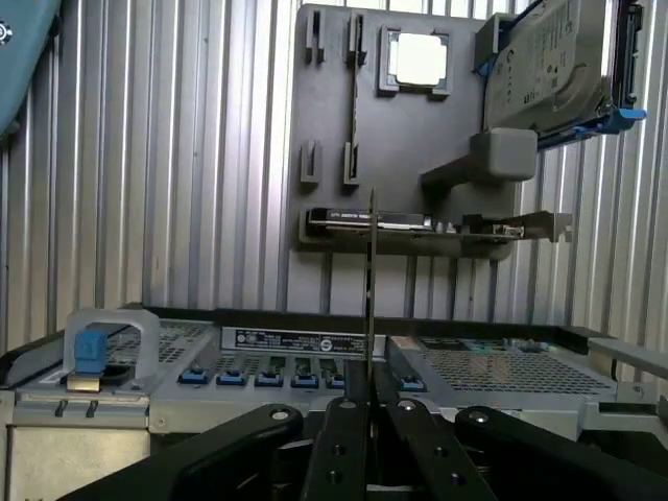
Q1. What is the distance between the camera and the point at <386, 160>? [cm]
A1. around 36.7 cm

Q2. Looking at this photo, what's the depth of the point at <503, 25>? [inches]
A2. around 13.3 in

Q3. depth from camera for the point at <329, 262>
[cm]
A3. around 37.5 cm

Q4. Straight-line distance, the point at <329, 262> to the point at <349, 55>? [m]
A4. around 0.180 m

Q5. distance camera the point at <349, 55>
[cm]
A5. around 35.1 cm

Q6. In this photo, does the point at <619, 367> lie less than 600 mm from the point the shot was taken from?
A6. yes

